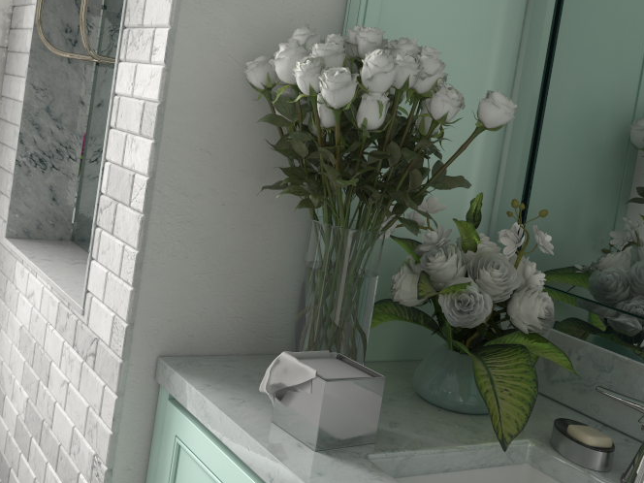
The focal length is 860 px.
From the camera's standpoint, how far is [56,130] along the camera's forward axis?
7.60ft

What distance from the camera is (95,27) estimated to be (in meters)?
2.31

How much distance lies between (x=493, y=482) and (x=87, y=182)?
1377mm

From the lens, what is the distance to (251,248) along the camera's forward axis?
1654 mm

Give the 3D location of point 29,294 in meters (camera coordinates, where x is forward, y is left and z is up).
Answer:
(2.08, 0.71, -0.13)

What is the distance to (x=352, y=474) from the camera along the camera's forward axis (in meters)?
1.23

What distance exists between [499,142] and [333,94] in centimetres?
70

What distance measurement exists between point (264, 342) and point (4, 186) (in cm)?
107

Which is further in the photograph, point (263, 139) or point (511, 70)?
point (511, 70)

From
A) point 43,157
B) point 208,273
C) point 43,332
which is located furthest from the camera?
point 43,157

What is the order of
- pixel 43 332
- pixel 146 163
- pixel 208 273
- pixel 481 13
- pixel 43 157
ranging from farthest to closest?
pixel 43 157
pixel 43 332
pixel 481 13
pixel 208 273
pixel 146 163

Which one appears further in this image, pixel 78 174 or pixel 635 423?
pixel 78 174

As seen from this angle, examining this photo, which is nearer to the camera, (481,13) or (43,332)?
(481,13)

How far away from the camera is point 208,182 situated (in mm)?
1574

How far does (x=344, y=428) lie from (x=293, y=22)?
2.47 ft

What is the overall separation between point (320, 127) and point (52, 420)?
3.14ft

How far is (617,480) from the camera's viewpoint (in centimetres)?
138

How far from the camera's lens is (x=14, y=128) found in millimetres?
2326

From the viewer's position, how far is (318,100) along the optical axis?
4.41 feet

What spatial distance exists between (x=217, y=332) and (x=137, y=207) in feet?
0.96

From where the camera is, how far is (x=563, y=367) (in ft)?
5.21

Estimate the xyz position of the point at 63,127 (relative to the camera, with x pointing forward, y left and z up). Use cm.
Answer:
(233, 71, 31)

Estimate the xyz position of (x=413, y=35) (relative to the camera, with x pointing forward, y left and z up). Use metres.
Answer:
(1.69, -0.18, 0.41)
